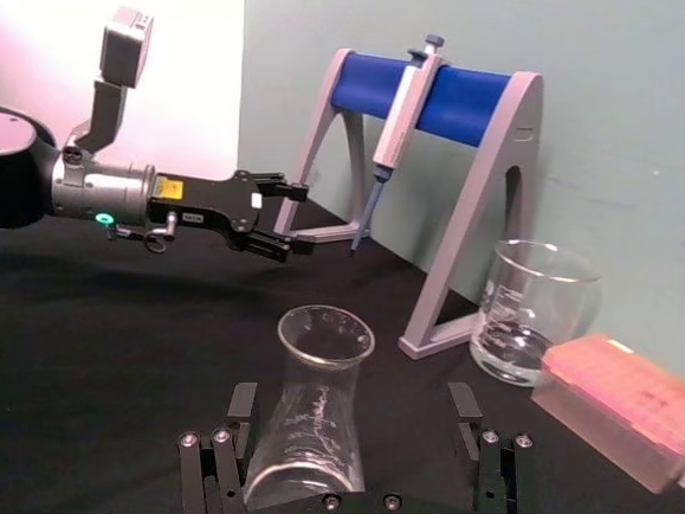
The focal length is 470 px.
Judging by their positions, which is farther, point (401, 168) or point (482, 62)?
point (401, 168)

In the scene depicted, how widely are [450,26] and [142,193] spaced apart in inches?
16.58

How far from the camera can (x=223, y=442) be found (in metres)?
0.136

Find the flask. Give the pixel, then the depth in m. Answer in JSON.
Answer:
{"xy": [307, 419], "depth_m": 0.220}

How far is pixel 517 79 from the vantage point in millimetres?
400

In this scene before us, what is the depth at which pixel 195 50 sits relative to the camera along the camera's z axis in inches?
39.63

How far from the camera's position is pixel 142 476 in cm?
29.3

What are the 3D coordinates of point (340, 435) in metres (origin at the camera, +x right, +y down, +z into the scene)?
(-0.001, 0.087, 0.229)

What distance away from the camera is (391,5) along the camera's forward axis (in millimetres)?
648

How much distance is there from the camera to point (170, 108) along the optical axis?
3.394 ft

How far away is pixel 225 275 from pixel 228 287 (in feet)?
0.093

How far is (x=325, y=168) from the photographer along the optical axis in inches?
32.99

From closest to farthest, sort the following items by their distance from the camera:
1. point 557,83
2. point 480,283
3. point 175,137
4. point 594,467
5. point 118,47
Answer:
point 118,47 < point 594,467 < point 557,83 < point 480,283 < point 175,137

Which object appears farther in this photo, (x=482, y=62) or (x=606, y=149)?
(x=482, y=62)

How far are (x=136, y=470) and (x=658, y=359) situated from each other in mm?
439

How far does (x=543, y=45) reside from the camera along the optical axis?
475mm

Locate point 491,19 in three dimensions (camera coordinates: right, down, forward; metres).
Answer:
(0.167, -0.267, 0.520)

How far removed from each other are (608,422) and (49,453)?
1.328 feet
